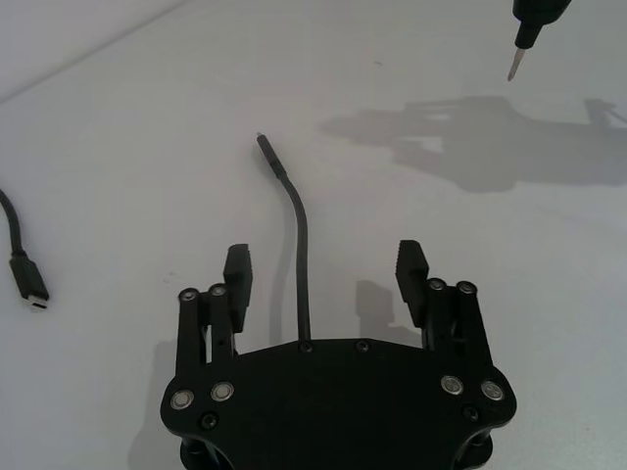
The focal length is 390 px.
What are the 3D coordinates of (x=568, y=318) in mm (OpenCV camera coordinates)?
(112, 36, 167)

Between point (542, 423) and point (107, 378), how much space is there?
18.4 cm

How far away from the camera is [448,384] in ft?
0.325

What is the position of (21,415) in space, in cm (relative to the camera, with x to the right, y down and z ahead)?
(-12.8, 7.9, 16.8)

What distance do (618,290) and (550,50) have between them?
0.226 metres

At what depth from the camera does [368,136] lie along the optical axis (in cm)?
26.1

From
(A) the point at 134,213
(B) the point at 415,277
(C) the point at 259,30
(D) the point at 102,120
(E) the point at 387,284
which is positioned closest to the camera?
(B) the point at 415,277

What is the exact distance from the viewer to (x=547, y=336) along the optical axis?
164 mm

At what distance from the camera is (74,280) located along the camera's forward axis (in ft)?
0.697

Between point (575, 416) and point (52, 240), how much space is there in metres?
0.280

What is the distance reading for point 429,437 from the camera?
8.7 centimetres

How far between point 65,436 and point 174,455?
51 millimetres

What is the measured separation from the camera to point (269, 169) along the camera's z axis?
9.81 inches

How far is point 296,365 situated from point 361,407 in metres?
0.021

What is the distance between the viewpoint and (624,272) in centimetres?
17.8

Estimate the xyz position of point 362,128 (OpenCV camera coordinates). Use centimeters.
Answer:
(3.5, -7.5, 26.7)

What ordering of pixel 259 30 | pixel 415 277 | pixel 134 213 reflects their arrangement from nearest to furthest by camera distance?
1. pixel 415 277
2. pixel 134 213
3. pixel 259 30

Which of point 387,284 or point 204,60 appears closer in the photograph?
point 387,284

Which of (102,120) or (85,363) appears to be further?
(102,120)

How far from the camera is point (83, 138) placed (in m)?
0.293

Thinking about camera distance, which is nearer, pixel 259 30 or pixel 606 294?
pixel 606 294

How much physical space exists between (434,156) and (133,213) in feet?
0.627

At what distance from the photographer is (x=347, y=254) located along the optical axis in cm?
20.2
